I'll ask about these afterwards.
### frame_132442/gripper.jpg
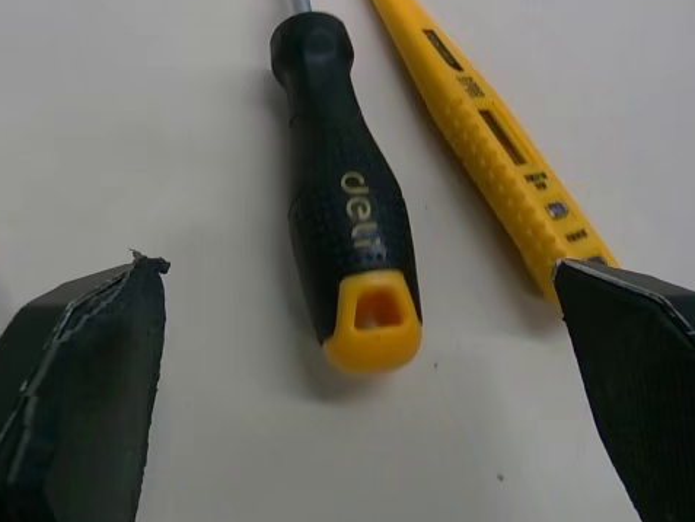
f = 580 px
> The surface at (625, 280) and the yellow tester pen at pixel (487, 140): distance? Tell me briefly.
About 6.9 centimetres.
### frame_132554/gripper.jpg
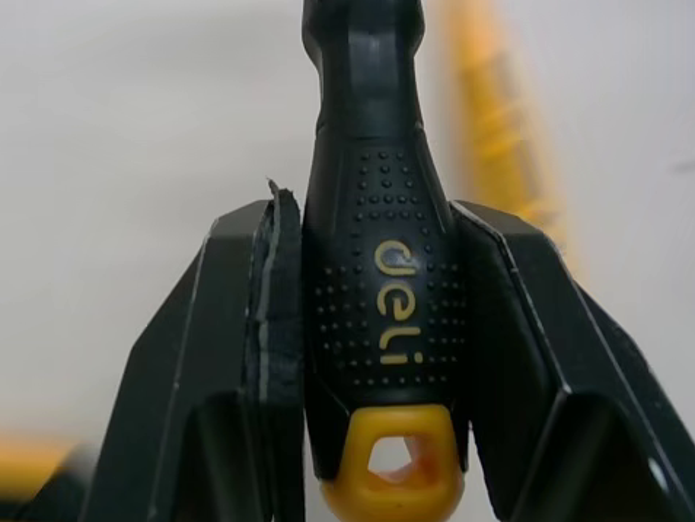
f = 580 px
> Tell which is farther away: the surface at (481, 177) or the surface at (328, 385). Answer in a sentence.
The surface at (481, 177) is the more distant one.
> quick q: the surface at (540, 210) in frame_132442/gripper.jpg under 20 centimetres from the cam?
yes
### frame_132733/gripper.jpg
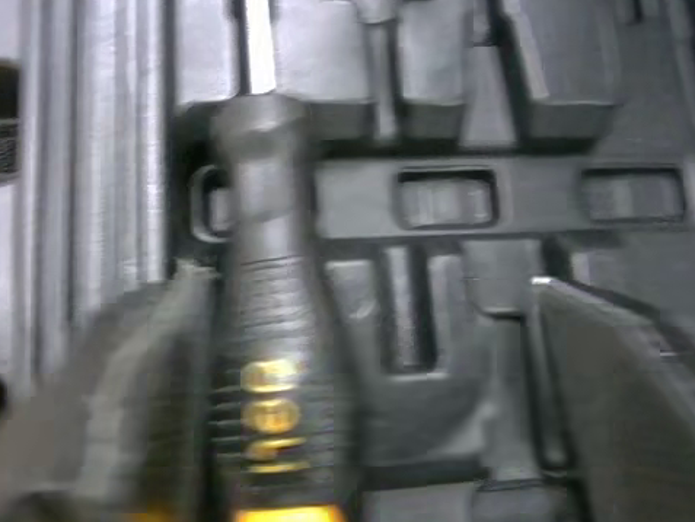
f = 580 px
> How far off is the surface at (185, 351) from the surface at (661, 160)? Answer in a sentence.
The distance is about 11.2 centimetres.
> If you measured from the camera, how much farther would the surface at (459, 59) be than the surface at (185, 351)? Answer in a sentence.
The surface at (459, 59) is 4.2 centimetres farther back.
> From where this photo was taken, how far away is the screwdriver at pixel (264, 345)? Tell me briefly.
About 7.5 centimetres from the camera.
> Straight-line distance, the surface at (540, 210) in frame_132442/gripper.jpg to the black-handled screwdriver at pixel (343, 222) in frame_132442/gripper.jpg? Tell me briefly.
About 4.7 centimetres apart.
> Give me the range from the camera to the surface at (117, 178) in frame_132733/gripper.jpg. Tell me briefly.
Somewhere near 9.7 centimetres.
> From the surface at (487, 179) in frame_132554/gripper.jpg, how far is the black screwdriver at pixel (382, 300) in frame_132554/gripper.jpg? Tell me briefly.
Somewhere around 10.4 centimetres.
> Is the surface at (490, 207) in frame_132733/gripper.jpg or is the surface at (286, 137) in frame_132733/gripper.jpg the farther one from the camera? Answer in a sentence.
The surface at (490, 207) in frame_132733/gripper.jpg is further.
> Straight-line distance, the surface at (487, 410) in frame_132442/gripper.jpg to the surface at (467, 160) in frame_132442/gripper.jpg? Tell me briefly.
6.2 centimetres
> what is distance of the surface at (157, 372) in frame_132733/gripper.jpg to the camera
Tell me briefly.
Looks like 6.5 centimetres.
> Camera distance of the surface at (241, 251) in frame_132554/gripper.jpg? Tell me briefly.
6.8 centimetres.
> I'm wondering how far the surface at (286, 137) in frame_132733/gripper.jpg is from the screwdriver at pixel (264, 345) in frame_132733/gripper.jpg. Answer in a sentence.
I get 3.1 centimetres.
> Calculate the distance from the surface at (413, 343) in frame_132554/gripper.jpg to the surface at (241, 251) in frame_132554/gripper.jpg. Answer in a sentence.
I get 2.4 centimetres.
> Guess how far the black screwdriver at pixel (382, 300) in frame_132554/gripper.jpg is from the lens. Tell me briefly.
Looks like 7.3 centimetres.
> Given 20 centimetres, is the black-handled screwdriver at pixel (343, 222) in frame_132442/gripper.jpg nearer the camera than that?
yes
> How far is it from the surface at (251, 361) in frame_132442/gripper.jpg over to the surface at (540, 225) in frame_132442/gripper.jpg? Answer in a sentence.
I get 7.2 centimetres.
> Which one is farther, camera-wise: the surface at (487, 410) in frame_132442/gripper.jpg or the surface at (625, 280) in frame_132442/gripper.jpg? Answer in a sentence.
The more distant is the surface at (487, 410) in frame_132442/gripper.jpg.
